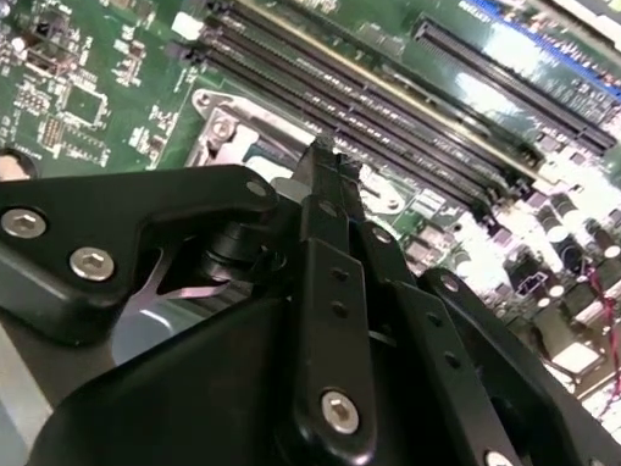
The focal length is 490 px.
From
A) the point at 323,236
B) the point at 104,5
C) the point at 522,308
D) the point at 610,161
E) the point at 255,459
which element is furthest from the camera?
the point at 522,308

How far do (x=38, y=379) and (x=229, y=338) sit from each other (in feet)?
0.088

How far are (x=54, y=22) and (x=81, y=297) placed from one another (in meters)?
0.164

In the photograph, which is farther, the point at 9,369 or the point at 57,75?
the point at 57,75

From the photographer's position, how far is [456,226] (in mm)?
223

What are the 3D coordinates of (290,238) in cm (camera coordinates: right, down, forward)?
(-0.5, 0.1, 11.1)

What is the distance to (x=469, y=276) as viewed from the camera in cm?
23.6

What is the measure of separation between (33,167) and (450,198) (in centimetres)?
19.1

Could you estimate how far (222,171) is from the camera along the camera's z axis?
4.35 inches

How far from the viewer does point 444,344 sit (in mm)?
87

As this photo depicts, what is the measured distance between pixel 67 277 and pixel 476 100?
16.8 centimetres

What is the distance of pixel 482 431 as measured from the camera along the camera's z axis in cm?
7.2

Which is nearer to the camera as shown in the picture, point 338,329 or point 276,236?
point 338,329

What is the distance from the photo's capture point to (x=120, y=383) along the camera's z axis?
6.0 centimetres

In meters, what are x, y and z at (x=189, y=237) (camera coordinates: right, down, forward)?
(-0.025, 0.001, 0.100)

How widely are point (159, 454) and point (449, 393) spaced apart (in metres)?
0.044

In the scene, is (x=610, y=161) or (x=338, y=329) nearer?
(x=338, y=329)

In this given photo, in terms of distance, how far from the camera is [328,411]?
63 millimetres

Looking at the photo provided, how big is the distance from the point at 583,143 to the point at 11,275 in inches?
7.65

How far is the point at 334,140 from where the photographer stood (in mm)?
202

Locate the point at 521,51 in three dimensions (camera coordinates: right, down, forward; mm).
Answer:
(78, -67, 179)

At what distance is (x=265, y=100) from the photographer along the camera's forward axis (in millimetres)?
196

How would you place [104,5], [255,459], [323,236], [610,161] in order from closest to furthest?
[255,459] < [323,236] < [104,5] < [610,161]
